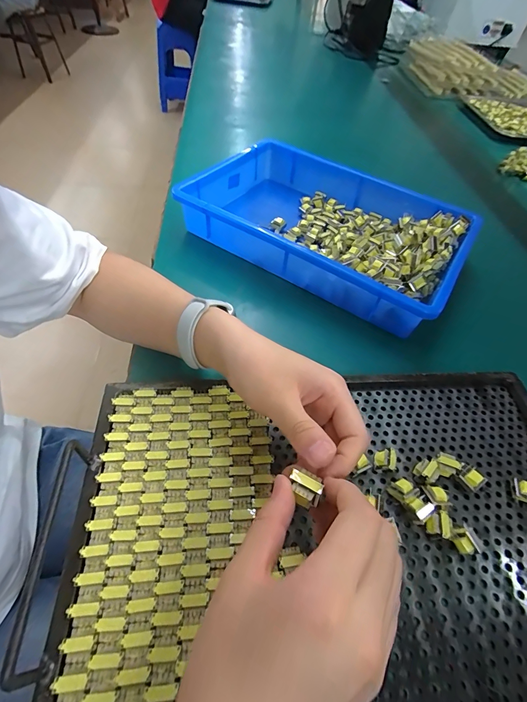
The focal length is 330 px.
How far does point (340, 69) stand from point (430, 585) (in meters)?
1.582

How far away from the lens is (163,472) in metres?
0.267

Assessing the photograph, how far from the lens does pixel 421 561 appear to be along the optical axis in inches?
10.16

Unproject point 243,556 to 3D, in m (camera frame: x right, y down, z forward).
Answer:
(-0.010, 0.103, 0.165)

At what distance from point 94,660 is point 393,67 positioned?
1.612 m

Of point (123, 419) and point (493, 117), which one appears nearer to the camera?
point (123, 419)

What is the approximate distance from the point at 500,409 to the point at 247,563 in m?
0.313

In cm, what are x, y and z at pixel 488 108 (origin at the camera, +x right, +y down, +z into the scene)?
(60.5, -65.1, 89.1)

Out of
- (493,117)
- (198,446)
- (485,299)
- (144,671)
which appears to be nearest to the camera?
(144,671)

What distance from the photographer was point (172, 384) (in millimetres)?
319

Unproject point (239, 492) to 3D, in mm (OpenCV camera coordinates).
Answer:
(-19, 113, 264)

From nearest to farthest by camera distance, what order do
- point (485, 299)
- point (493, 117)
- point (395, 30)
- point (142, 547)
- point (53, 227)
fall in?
point (142, 547) → point (53, 227) → point (485, 299) → point (493, 117) → point (395, 30)

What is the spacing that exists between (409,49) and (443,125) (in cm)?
46.7

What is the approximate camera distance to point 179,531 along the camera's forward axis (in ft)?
0.800

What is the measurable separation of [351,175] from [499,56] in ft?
4.385

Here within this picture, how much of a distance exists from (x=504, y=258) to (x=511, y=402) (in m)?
0.308

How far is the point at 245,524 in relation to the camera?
0.822 feet

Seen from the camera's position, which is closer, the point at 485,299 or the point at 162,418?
the point at 162,418

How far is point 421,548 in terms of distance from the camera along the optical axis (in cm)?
26.4

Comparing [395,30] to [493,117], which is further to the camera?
[395,30]

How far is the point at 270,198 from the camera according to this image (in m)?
0.562

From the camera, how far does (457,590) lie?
0.247m

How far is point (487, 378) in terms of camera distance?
35.7cm
